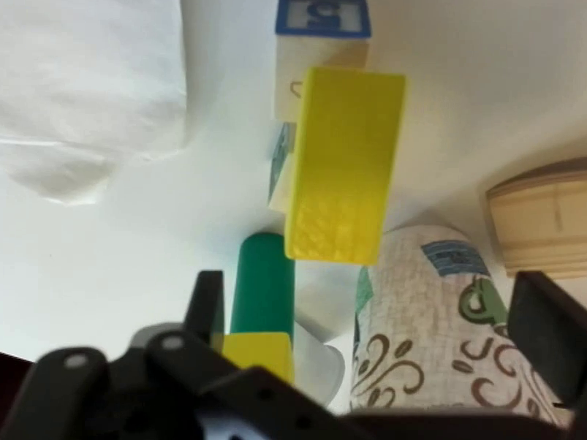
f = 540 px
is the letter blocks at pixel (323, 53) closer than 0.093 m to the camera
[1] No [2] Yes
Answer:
1
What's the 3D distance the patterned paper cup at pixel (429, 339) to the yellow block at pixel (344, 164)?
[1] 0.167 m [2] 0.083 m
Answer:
2
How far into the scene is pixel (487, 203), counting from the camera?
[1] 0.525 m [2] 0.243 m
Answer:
2
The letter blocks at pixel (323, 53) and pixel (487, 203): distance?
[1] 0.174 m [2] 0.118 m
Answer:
2
